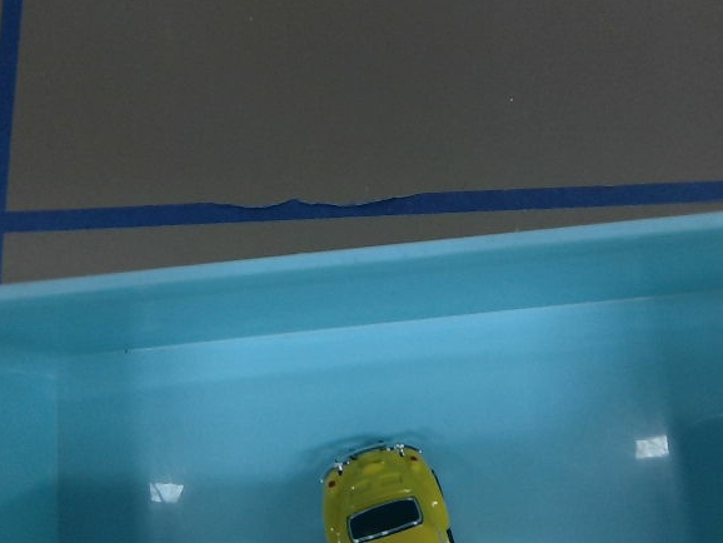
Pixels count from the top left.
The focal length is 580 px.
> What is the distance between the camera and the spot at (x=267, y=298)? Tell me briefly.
Relative to the camera, the spot at (x=267, y=298) sits at a depth of 17.6 cm.
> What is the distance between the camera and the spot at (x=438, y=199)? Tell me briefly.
Relative to the camera, the spot at (x=438, y=199) sits at a depth of 26.4 cm.
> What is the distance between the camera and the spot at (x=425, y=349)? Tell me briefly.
Relative to the camera, the spot at (x=425, y=349) sits at a depth of 24.6 cm.
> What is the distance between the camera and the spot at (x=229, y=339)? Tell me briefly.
Relative to the camera, the spot at (x=229, y=339) sits at a depth of 24.9 cm.
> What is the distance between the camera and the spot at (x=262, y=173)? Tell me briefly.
Relative to the camera, the spot at (x=262, y=173) sits at a depth of 26.9 cm.
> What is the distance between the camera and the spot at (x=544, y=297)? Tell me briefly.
Relative to the camera, the spot at (x=544, y=297) sits at a depth of 22.3 cm.
